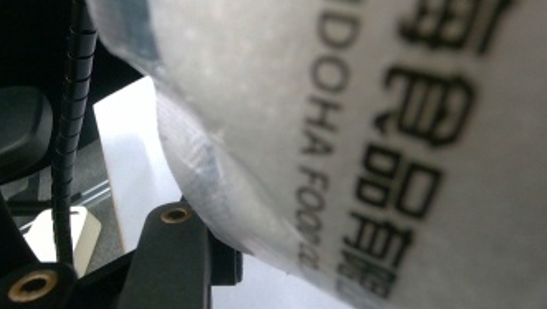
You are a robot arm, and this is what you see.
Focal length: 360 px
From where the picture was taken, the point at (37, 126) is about nine inches away.
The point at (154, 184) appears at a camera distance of eleven inches.
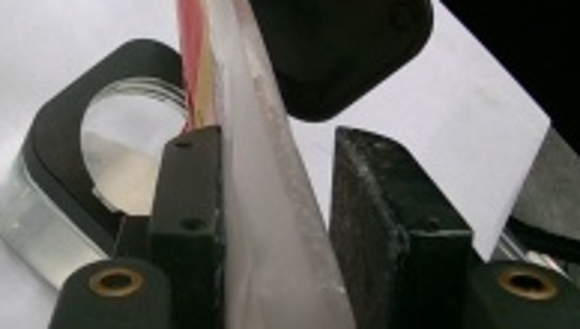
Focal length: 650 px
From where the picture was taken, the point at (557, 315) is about three inches away.
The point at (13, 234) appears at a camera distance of ten inches.
